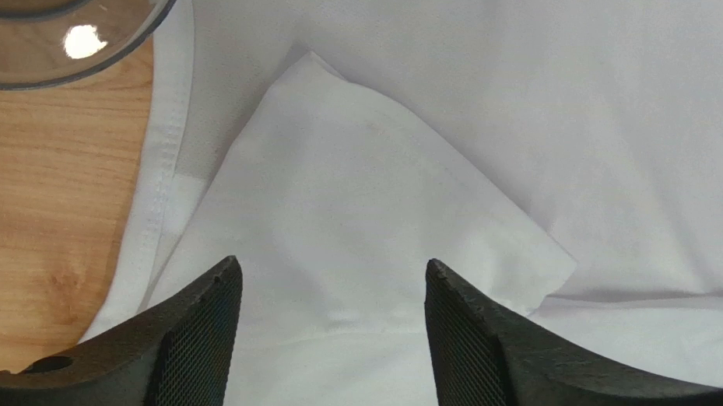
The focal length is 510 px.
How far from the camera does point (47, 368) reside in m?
0.071

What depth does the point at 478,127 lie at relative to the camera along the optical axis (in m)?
0.240

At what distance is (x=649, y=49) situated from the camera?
253 millimetres

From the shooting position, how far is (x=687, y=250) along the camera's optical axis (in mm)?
306

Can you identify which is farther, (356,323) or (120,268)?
(356,323)

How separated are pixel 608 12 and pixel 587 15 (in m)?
0.011

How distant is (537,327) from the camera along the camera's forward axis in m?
0.096

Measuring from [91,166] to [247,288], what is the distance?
0.085 metres

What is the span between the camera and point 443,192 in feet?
0.807

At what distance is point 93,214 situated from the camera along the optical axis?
0.662 feet

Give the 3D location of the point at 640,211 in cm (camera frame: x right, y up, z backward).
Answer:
(15.4, -0.5, -28.6)

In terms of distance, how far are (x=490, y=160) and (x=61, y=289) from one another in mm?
203

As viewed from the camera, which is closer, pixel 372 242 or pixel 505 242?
pixel 372 242

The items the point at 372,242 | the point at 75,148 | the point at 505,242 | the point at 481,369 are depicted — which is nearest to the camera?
the point at 481,369

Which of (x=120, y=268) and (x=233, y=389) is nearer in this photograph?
(x=120, y=268)

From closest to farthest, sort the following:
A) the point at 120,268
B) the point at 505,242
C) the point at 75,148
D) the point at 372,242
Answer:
the point at 75,148
the point at 120,268
the point at 372,242
the point at 505,242

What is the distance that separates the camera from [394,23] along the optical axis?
0.213m

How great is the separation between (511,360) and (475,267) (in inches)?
7.51

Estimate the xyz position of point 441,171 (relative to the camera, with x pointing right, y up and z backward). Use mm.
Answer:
(38, 15, -242)

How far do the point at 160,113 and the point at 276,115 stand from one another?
4.6 centimetres

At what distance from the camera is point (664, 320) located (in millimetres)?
320

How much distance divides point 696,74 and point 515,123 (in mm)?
104

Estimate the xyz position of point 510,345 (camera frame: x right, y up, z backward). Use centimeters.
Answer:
(2.5, -2.4, -8.6)
